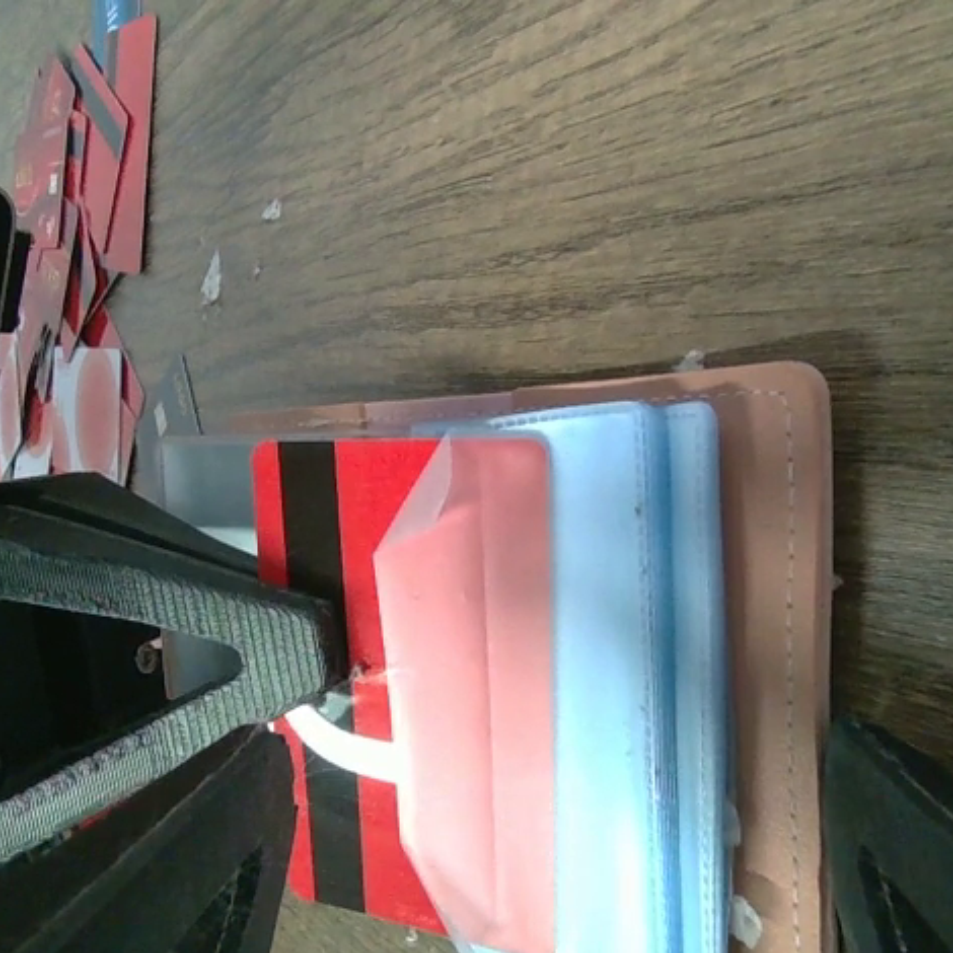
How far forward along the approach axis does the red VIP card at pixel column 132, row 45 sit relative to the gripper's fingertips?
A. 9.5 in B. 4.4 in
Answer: A
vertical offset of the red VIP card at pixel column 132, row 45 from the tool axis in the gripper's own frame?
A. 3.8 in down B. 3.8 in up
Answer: B
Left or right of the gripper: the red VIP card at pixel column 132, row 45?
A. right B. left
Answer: B
